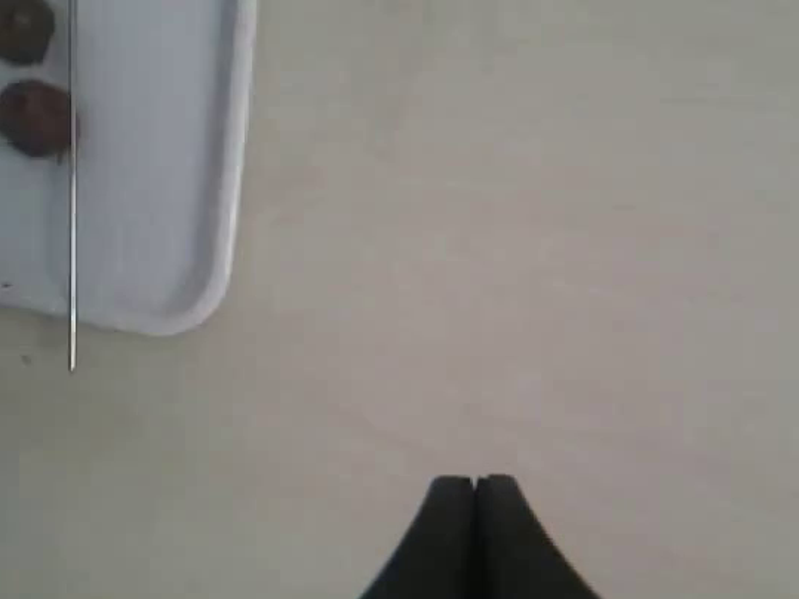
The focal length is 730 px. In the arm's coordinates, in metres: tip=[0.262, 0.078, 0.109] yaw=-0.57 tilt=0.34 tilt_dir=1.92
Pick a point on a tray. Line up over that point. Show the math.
Tray: at (205, 283)
Spot straight below the gripper: (569, 372)
Error right in the picture: about -0.136 m
Error up in the picture: about 0.023 m
Picture right, in the arm's axes = (cos(yaw), sin(yaw)) = (cos(-0.57), sin(-0.57)) = (0.842, -0.540)
Picture up, in the arm's axes = (-sin(yaw), cos(yaw)) = (0.540, 0.842)
Move = error right * picture right + error up * picture up = -0.136 * (0.842, -0.540) + 0.023 * (0.540, 0.842) = (-0.102, 0.093) m
Target = tip + move = (0.262, 0.078) + (-0.102, 0.093) = (0.160, 0.171) m
Distance to move = sqrt((-0.102)^2 + 0.093^2) = 0.138 m
Already lined up (within 0.02 m)? 0.138 >= 0.02, so no
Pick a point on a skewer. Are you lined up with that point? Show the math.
Skewer: at (73, 223)
Spot straight below the gripper: (569, 372)
Error right in the picture: about -0.194 m
Error up in the picture: about 0.044 m
Picture right, in the arm's axes = (cos(yaw), sin(yaw)) = (cos(-0.57), sin(-0.57)) = (0.842, -0.540)
Picture up, in the arm's axes = (-sin(yaw), cos(yaw)) = (0.540, 0.842)
Move = error right * picture right + error up * picture up = -0.194 * (0.842, -0.540) + 0.044 * (0.540, 0.842) = (-0.140, 0.142) m
Target = tip + move = (0.262, 0.078) + (-0.140, 0.142) = (0.122, 0.220) m
Distance to move = sqrt((-0.140)^2 + 0.142^2) = 0.199 m
Lined up (within 0.02 m)? 0.199 >= 0.02, so no
